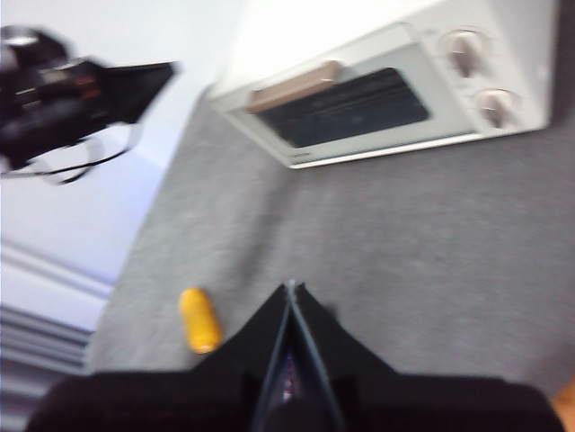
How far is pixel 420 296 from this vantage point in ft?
1.451

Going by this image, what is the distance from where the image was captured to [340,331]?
0.098 m

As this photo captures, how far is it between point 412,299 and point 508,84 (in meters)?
0.234

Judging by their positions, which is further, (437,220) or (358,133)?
(358,133)

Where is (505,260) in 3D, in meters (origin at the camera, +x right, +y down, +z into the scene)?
(0.208, 0.045, 0.402)

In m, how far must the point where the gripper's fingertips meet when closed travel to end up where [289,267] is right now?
0.465

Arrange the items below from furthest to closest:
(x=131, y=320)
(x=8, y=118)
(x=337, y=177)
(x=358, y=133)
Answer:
(x=131, y=320) > (x=337, y=177) > (x=358, y=133) > (x=8, y=118)

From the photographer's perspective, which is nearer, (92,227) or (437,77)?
(437,77)

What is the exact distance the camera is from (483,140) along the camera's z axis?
18.90 inches

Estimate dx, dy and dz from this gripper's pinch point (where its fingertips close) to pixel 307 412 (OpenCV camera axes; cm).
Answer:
(0.3, 1.4, -5.2)

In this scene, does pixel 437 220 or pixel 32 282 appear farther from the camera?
pixel 32 282

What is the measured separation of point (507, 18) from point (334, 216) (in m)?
0.319

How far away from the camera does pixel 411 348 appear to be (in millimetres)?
422

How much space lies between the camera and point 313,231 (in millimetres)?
599

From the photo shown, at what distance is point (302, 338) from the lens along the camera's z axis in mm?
101

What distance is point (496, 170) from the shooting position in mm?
452

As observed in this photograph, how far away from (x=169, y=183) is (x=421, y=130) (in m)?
0.719

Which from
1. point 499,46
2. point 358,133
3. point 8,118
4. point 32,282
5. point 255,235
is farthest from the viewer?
point 32,282

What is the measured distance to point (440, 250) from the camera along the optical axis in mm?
451

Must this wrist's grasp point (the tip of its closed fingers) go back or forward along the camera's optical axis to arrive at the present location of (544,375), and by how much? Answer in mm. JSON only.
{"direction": "forward", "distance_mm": 204}

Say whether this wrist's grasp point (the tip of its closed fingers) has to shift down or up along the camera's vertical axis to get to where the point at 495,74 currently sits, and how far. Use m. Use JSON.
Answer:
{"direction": "up", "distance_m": 0.151}

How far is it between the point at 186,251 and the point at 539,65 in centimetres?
65.3

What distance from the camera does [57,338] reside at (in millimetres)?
1475

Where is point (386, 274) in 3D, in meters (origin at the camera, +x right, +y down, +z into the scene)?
(0.110, 0.071, 0.483)

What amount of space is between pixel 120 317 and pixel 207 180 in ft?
1.127

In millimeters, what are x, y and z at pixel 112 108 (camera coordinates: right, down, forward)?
(-185, -108, 414)

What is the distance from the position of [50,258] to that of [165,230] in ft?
2.635
